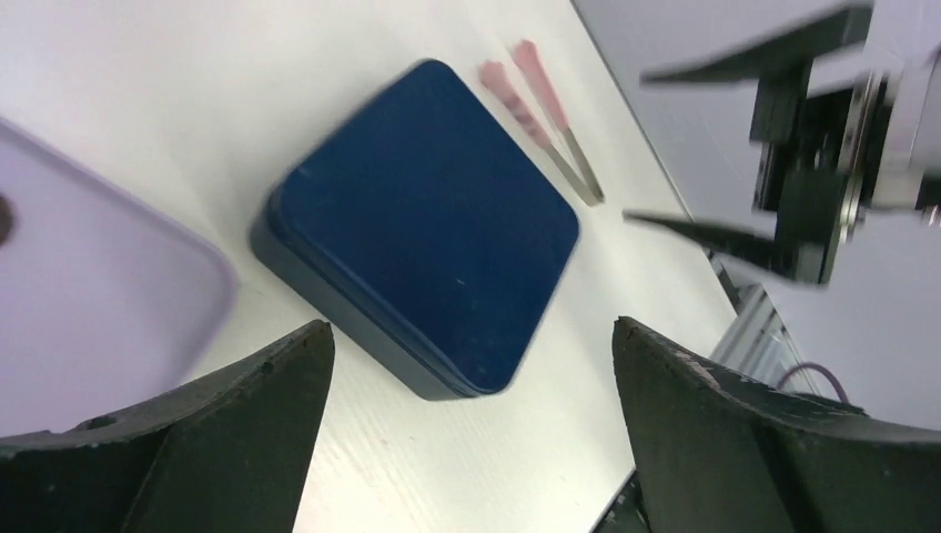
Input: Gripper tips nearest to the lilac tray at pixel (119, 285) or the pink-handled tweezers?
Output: The lilac tray.
